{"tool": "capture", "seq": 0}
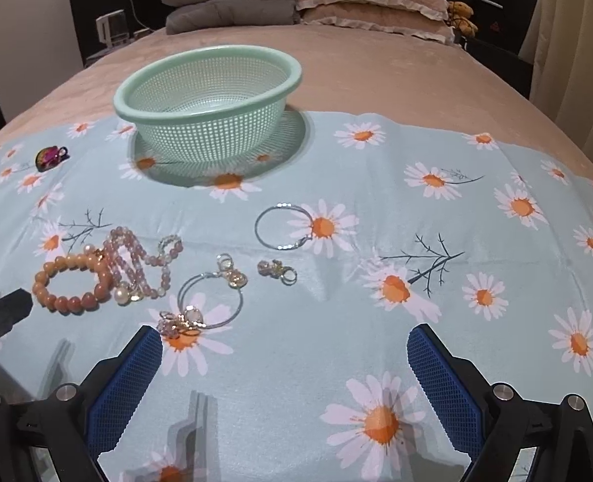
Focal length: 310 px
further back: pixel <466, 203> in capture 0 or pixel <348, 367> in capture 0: pixel <466, 203> in capture 0
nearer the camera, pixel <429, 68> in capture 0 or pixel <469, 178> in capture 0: pixel <469, 178> in capture 0
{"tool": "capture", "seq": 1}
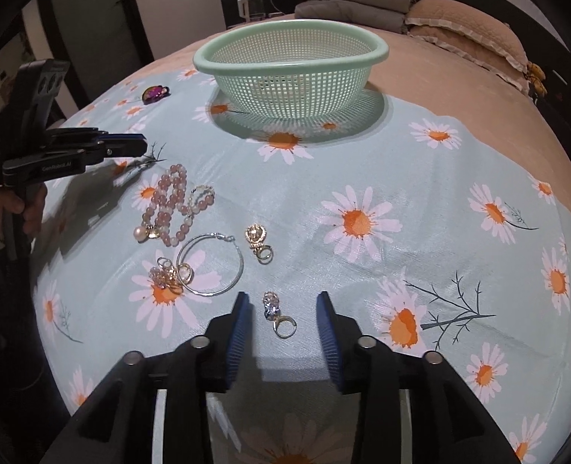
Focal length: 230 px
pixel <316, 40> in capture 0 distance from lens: 76.2 cm
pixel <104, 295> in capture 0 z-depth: 19.0 cm
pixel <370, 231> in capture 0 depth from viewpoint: 23.7 cm
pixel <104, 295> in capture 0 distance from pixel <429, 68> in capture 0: 77.3 cm
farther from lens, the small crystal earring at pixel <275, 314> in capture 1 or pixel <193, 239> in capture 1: pixel <193, 239> in capture 1
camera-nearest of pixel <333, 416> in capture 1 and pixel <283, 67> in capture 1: pixel <333, 416> in capture 1
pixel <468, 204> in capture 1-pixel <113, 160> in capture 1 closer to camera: pixel <468, 204> in capture 1
